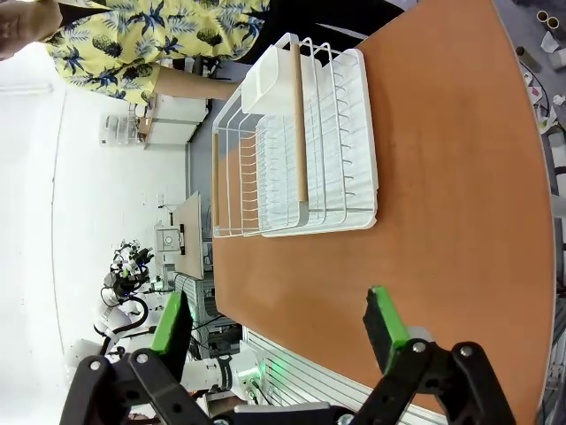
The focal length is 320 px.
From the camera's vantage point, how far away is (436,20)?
362 mm

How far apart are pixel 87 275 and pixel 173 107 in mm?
2242

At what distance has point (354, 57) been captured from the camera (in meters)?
0.50

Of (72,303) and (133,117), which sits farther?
(133,117)

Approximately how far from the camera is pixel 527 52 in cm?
75.9

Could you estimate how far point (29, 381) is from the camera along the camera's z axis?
2595 millimetres

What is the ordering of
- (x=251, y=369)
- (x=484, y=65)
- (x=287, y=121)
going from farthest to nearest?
1. (x=251, y=369)
2. (x=287, y=121)
3. (x=484, y=65)

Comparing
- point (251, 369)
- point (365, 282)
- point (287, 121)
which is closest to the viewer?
point (365, 282)

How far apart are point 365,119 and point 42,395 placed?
4.39 meters

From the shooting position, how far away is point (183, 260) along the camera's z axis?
8.041 feet

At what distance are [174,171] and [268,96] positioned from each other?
12.233 feet

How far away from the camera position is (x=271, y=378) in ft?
3.23

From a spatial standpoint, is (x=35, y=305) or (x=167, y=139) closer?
(x=35, y=305)

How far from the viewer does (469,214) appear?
34.3cm

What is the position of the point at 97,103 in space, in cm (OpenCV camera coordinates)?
(-242.5, -150.7, 350.2)

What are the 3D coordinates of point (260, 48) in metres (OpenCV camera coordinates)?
(-0.068, -0.501, 0.851)

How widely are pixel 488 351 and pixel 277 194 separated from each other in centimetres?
58.1

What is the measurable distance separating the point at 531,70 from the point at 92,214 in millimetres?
4092

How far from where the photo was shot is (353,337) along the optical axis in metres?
0.53

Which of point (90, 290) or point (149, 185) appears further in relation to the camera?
point (149, 185)

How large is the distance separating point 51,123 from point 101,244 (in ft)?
5.59

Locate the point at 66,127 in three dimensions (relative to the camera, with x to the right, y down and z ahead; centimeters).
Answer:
(-272.4, -115.1, 326.2)

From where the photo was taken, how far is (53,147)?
3.17 meters
